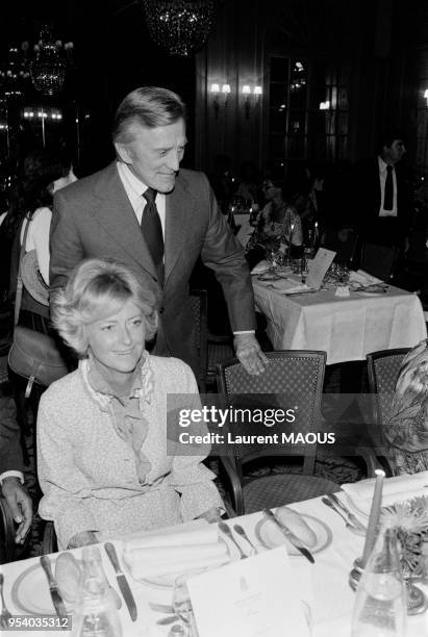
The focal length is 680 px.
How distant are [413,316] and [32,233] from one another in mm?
2292

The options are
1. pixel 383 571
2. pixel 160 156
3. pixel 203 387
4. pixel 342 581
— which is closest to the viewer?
pixel 383 571

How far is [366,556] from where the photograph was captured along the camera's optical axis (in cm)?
122

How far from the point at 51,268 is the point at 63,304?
63 cm

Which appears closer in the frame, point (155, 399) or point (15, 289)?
point (155, 399)

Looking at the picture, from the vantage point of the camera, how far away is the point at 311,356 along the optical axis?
105 inches

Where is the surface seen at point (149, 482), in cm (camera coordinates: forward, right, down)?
(201, -19, 48)

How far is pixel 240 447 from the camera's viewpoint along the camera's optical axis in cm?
264

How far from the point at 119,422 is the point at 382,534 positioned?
97 cm

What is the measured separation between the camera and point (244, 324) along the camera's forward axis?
8.97 feet

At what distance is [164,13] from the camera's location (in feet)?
24.1

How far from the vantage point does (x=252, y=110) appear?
10.6 meters

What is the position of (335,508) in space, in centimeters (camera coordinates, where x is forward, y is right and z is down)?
(176, 31, 49)

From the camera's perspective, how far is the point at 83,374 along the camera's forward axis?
6.57ft

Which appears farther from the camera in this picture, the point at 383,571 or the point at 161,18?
the point at 161,18

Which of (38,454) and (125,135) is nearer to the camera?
(38,454)

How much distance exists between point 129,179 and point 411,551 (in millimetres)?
1718

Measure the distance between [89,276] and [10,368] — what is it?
123 centimetres

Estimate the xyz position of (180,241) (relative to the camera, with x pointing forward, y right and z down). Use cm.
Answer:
(263, -13, -30)

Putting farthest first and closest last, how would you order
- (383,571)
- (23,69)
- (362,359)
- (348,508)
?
1. (23,69)
2. (362,359)
3. (348,508)
4. (383,571)

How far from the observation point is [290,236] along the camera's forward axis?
17.2 ft

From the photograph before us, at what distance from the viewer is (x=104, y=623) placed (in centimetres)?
119

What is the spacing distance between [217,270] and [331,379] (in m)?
2.57
